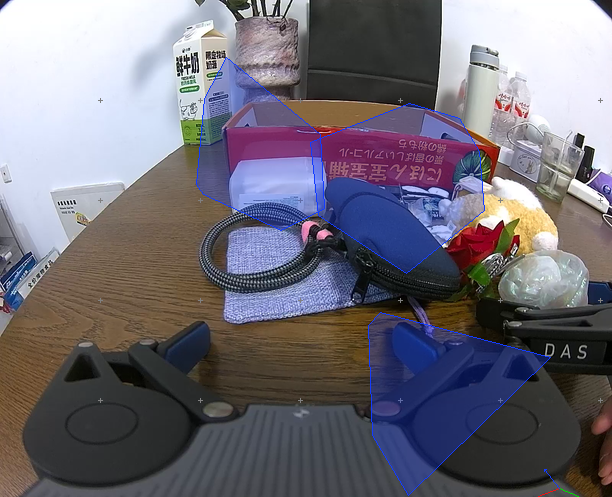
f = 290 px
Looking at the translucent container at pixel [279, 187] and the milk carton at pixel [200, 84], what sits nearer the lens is the translucent container.
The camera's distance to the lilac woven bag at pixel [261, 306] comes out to 6.6 inches.
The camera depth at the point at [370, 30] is 15.5 inches.
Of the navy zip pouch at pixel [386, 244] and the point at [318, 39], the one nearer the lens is the navy zip pouch at pixel [386, 244].
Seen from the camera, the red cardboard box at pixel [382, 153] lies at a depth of 10.7 inches.
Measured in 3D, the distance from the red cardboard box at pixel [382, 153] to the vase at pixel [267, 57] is 13.0 inches.
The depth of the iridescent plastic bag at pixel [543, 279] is 4.7 inches.
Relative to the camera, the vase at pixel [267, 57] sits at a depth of 16.7 inches.
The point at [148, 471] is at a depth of 1.4 inches.
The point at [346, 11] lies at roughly 14.8 inches from the camera.
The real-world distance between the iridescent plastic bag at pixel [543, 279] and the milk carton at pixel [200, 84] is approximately 19.8 inches.
